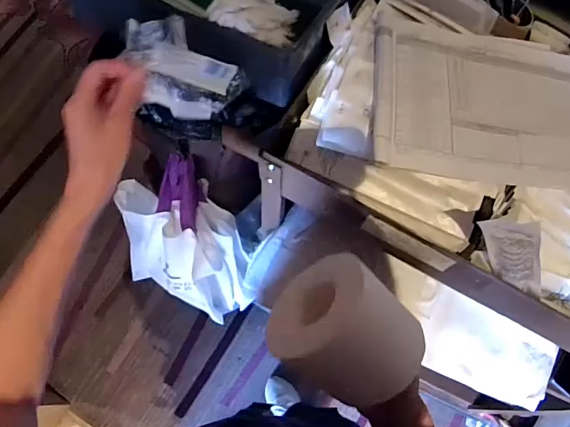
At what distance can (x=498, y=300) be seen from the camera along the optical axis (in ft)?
1.621

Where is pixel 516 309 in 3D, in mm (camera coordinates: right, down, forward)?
(285, 125, 490)

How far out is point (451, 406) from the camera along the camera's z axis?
46.94 inches

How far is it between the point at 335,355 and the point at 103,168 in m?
0.262

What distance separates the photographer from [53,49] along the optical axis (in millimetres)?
1641

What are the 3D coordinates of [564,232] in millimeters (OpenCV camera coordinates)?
(315, 34, 433)

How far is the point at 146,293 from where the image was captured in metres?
1.492

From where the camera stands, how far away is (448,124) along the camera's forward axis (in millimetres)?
460

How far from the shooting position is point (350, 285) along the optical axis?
33.8cm

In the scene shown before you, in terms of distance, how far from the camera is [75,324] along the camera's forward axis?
1.401 meters

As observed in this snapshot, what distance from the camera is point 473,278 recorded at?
1.584ft

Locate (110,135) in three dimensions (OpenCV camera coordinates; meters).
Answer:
(-0.161, -0.070, 0.387)

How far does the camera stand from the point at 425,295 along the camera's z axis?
665 millimetres
